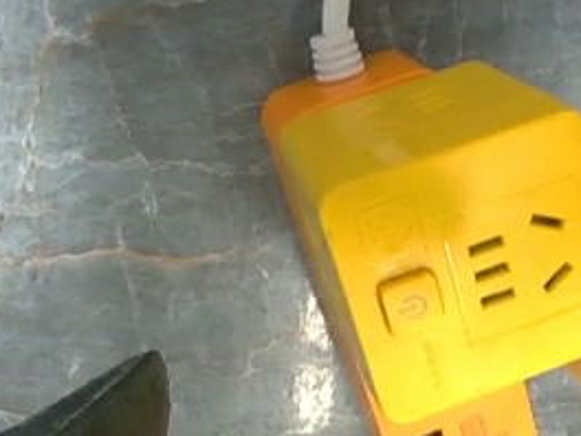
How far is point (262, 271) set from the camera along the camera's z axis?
0.882 feet

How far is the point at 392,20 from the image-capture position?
0.828 ft

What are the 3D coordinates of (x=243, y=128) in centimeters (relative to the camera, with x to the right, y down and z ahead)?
(-1.3, -2.5, 25.4)

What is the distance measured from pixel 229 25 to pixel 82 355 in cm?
10.7

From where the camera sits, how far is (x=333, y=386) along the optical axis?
287 millimetres

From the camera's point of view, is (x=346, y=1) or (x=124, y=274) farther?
(x=124, y=274)

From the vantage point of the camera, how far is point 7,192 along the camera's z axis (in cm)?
24.7

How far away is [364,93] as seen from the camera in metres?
0.219

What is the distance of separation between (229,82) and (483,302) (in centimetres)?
10.5

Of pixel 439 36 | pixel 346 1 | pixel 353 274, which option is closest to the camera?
pixel 353 274

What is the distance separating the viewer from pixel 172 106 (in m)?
0.248

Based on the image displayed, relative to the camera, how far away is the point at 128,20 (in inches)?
9.40

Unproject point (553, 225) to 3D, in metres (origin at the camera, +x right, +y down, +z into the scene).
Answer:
(0.056, 0.002, 0.180)

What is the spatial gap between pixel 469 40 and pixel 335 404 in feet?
0.414

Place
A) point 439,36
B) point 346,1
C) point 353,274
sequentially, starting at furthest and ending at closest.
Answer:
point 439,36 > point 346,1 > point 353,274

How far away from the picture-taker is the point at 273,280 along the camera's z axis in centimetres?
27.0

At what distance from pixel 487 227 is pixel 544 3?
11.3 cm

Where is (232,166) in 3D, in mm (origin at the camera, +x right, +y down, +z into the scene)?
(-16, -15, 257)

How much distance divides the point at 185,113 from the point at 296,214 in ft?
0.139

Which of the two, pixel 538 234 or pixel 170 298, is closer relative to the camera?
pixel 538 234

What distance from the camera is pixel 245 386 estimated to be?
28.0cm

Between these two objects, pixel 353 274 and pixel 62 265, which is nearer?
pixel 353 274

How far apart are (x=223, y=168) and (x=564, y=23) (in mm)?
114
